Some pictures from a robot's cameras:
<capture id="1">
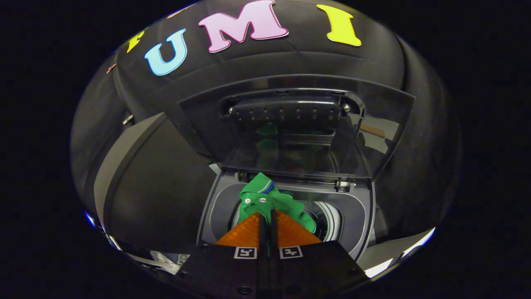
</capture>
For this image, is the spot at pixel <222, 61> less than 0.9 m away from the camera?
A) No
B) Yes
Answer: B) Yes
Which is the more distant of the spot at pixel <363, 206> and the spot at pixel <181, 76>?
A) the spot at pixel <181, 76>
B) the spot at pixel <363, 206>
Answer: A) the spot at pixel <181, 76>
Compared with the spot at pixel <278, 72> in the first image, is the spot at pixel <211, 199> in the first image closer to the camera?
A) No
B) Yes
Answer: B) Yes
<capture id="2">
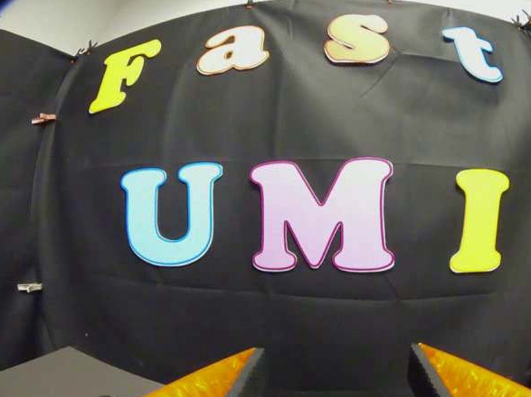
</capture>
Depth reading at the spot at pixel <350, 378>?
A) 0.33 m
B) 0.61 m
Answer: B) 0.61 m
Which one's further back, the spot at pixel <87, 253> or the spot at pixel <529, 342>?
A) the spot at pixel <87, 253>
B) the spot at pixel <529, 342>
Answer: A) the spot at pixel <87, 253>
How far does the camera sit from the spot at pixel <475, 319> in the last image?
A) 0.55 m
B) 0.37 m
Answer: A) 0.55 m
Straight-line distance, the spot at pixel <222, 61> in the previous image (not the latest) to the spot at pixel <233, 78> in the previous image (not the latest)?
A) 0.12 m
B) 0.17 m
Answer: A) 0.12 m
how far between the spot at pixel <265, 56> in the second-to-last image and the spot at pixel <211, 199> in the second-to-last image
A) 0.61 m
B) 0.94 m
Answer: A) 0.61 m
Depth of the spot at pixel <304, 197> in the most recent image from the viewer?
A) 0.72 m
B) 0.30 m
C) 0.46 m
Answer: A) 0.72 m
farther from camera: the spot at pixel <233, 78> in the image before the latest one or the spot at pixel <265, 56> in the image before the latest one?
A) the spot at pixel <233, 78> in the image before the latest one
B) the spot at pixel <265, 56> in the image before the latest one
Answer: A) the spot at pixel <233, 78> in the image before the latest one
